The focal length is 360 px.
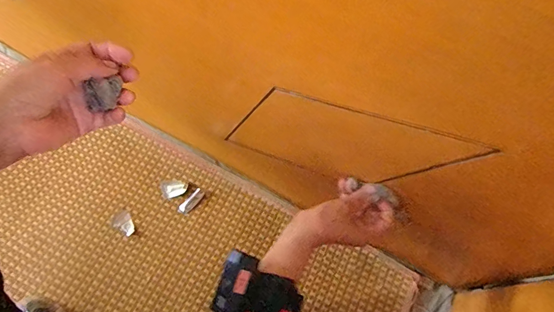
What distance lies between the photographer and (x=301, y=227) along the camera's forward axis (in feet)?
1.47

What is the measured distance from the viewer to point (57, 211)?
2.207 feet

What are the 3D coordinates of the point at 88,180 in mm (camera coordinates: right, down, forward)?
(-363, 48, 698)

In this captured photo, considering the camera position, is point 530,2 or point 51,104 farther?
point 51,104

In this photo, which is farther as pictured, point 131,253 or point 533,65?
point 131,253

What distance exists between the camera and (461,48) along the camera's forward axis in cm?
26.0

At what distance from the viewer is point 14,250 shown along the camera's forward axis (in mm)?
641

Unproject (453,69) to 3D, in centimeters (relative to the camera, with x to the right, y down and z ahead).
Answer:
(13.6, -6.7, 27.9)

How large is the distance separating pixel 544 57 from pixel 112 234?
66.8cm

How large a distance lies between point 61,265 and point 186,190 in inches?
9.72

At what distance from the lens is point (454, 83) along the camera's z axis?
29.0 cm

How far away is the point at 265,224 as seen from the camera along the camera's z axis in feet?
2.26

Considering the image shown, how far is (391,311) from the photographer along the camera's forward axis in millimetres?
641

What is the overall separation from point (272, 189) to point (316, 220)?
0.27m

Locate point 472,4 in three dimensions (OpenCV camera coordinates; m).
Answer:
(0.123, -0.095, 0.227)

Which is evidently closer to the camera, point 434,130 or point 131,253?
point 434,130

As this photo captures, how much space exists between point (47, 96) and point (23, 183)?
0.50 meters

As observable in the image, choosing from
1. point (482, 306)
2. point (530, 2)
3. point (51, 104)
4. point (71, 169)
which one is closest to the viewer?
point (530, 2)

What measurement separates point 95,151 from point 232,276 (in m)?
0.48

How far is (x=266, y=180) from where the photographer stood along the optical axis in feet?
2.32

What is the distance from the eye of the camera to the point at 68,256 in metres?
0.64

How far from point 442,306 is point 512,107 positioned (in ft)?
1.54

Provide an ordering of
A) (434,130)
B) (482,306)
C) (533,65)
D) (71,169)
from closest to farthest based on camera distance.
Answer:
(533,65)
(434,130)
(482,306)
(71,169)
